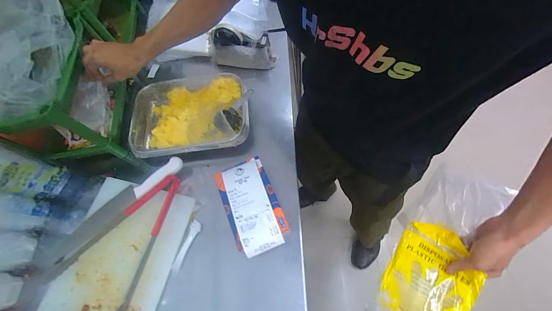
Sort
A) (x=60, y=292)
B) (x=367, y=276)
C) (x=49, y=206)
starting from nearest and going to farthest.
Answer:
(x=60, y=292)
(x=49, y=206)
(x=367, y=276)

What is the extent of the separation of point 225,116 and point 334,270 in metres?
1.023

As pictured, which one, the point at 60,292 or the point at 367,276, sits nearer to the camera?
the point at 60,292

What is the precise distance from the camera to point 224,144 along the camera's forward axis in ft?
1.921

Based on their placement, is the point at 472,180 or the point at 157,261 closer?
the point at 472,180

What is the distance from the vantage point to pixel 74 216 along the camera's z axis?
0.660 m

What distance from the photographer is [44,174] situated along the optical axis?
0.574 metres

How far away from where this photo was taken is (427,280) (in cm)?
46.4

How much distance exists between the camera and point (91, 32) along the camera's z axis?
0.612 meters

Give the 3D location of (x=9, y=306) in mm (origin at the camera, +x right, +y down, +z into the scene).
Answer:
(-556, 314, 505)

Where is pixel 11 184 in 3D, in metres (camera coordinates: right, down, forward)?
(-0.565, 0.062, 0.517)

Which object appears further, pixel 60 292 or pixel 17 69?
pixel 60 292

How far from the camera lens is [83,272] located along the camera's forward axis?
52.8cm

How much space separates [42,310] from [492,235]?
88.2 cm

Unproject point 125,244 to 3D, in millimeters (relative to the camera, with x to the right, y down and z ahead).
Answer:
(-336, 197, 539)

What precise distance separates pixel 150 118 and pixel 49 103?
22.7cm

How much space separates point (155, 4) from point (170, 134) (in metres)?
0.550

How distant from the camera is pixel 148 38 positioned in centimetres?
54.7

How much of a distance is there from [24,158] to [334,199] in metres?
1.244

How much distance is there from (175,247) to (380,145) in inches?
19.13

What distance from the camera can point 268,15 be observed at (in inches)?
32.72

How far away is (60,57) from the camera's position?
518mm

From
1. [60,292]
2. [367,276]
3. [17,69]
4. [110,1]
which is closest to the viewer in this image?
[17,69]
